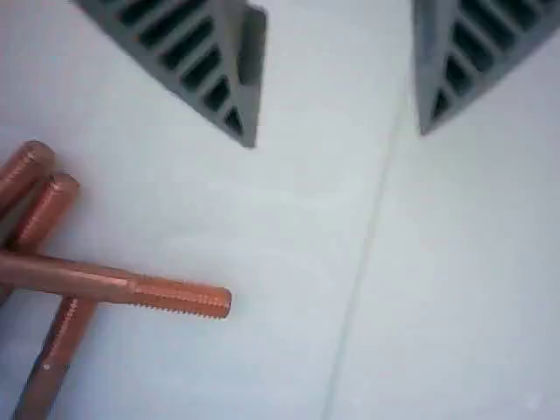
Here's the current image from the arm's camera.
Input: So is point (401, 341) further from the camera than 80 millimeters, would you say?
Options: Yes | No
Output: Yes
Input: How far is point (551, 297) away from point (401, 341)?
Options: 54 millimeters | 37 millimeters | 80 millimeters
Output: 80 millimeters
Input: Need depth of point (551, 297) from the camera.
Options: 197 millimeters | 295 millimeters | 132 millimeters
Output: 197 millimeters
